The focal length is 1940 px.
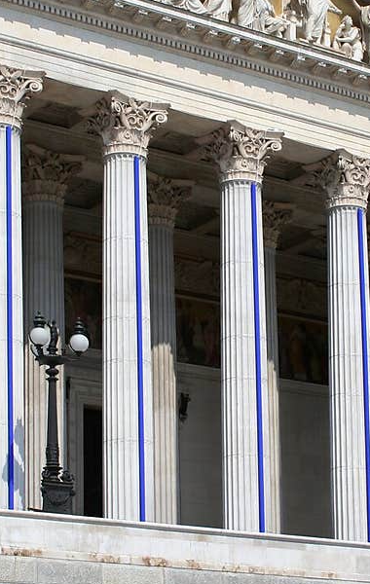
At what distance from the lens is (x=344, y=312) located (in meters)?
45.8

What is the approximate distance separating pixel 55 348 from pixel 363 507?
9631 mm

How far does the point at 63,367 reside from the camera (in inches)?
1925

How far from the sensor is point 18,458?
1547 inches

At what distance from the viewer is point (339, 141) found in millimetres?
46799

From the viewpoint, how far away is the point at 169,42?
144ft

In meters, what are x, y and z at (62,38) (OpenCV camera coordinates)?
(-2.65, -5.50, 42.24)

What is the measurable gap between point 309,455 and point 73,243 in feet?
31.7

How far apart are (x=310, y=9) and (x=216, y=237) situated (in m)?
9.02

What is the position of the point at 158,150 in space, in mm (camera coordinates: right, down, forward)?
(-664, -3518, 48295)

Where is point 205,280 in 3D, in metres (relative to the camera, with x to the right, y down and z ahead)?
(0.58, -0.31, 53.70)

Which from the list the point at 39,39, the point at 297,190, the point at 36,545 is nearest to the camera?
the point at 36,545

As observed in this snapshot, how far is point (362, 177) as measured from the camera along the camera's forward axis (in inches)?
1848

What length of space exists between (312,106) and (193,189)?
205 inches

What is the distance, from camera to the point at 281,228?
52394 millimetres

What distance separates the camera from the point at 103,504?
1685 inches

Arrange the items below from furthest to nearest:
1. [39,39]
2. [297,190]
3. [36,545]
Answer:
[297,190] → [39,39] → [36,545]

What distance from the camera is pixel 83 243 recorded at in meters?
50.9

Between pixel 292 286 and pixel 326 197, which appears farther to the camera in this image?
pixel 292 286

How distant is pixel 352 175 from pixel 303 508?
11.5 m

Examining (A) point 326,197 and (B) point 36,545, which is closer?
(B) point 36,545

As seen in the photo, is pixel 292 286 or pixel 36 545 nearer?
pixel 36 545

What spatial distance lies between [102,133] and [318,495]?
15.8 metres
